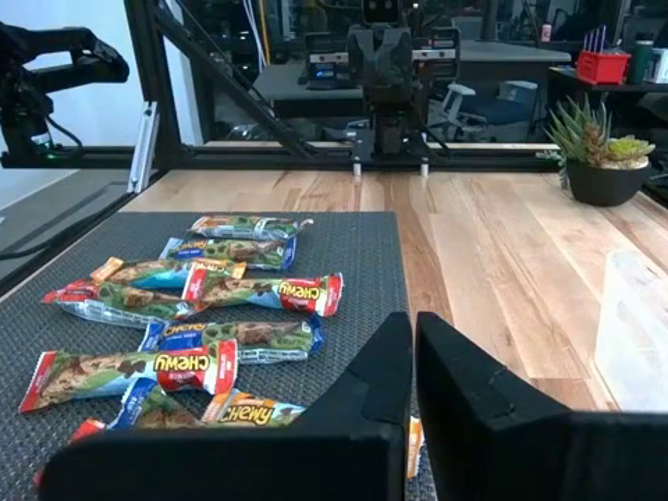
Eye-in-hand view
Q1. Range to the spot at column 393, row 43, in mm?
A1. 497 mm

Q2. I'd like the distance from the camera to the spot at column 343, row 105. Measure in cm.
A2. 107.0 cm

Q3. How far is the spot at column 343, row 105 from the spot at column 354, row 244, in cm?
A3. 66.6 cm

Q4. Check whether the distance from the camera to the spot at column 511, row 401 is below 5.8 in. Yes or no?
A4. Yes

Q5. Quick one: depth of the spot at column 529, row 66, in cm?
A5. 105.3 cm

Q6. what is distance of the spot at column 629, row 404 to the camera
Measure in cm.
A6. 27.7 cm

